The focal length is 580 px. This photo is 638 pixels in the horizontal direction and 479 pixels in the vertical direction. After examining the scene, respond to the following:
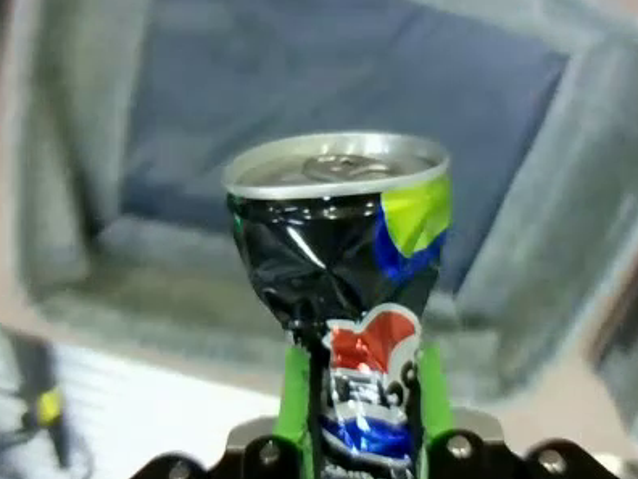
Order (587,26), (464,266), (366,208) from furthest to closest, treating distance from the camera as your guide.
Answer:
(464,266)
(587,26)
(366,208)

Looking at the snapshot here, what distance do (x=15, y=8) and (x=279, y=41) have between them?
0.148 m

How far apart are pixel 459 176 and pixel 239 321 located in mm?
144

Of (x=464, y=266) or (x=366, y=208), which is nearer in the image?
(x=366, y=208)

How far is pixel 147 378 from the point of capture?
1.959 ft

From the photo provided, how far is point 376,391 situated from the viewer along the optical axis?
0.120 meters

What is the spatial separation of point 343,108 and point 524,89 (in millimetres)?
97

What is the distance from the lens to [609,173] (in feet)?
0.923

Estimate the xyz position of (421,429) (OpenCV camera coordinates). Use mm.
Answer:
(22, 41, 121)

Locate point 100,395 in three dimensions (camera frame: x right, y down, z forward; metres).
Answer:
(-0.242, 0.173, 0.612)

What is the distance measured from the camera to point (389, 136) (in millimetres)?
132

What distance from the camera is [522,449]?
1.459 ft

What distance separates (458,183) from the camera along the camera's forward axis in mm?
323

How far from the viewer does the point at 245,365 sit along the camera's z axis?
0.294 metres

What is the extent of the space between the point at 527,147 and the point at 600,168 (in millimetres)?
42

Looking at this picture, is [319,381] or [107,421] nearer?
[319,381]

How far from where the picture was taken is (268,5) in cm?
27.5
